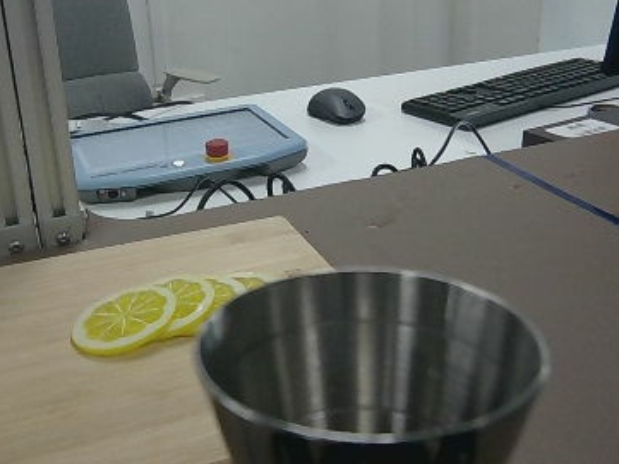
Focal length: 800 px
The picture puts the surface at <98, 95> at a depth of 202 centimeters.
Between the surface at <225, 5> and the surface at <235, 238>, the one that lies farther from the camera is the surface at <225, 5>.
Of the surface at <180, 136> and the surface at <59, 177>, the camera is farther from the surface at <180, 136>.
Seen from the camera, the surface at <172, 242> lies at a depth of 55 centimeters.
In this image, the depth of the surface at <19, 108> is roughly 53 centimeters.
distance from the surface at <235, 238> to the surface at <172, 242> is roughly 4 centimeters
